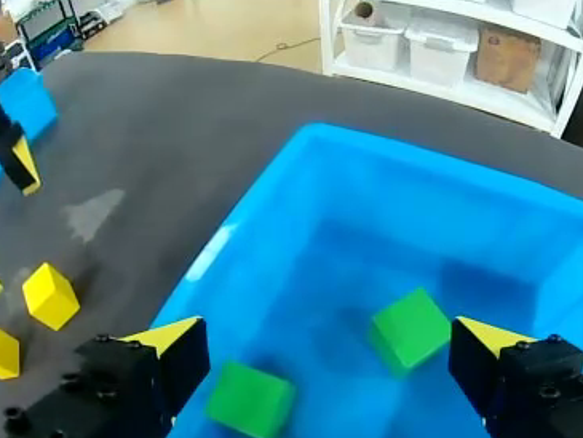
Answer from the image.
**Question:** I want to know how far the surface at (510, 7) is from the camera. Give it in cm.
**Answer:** 88.6 centimeters

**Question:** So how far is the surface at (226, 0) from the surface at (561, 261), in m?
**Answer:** 3.562 meters

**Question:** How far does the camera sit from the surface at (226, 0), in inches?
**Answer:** 111.2 inches

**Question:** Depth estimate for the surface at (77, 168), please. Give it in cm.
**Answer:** 30.9 centimeters

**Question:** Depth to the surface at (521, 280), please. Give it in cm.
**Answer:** 16.3 centimeters

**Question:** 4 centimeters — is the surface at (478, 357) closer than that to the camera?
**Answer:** no

